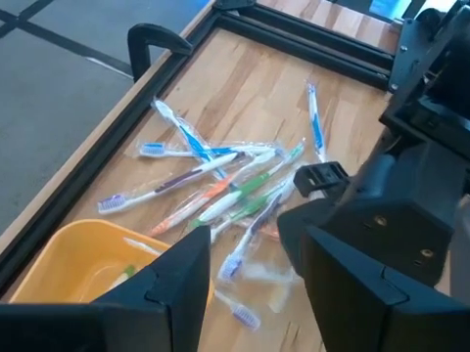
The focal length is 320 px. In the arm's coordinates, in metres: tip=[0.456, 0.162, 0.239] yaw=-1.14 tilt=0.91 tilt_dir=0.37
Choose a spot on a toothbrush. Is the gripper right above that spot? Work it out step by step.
Toothbrush: at (246, 316)
Where the gripper would land: (225, 327)
Offset right in the image: about 0.022 m
Offset up in the image: about 0.011 m
Image right, in the arm's axes = (cos(yaw), sin(yaw)) = (cos(-1.14), sin(-1.14)) = (0.418, -0.909)
Image up, in the arm's axes = (-sin(yaw), cos(yaw)) = (0.909, 0.418)
Move = offset right * image right + offset up * image up = 0.022 * (0.418, -0.909) + 0.011 * (0.909, 0.418) = (0.019, -0.015) m
Target = tip + move = (0.456, 0.162) + (0.019, -0.015) = (0.475, 0.147) m
Distance to move = sqrt(0.019^2 + (-0.015)^2) = 0.024 m
Lined up (within 0.02 m)? 0.024 >= 0.02, so no
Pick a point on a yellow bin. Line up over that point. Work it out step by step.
Yellow bin: at (87, 254)
Where the gripper would land: (225, 327)
Offset right in the image: about -0.136 m
Offset up in the image: about 0.058 m
Image right, in the arm's axes = (cos(yaw), sin(yaw)) = (cos(-1.14), sin(-1.14)) = (0.418, -0.909)
Image up, in the arm's axes = (-sin(yaw), cos(yaw)) = (0.909, 0.418)
Move = offset right * image right + offset up * image up = -0.136 * (0.418, -0.909) + 0.058 * (0.909, 0.418) = (-0.004, 0.148) m
Target = tip + move = (0.456, 0.162) + (-0.004, 0.148) = (0.452, 0.310) m
Distance to move = sqrt((-0.004)^2 + 0.148^2) = 0.148 m
Lined up to begin with (within 0.02 m)? 0.148 >= 0.02, so no
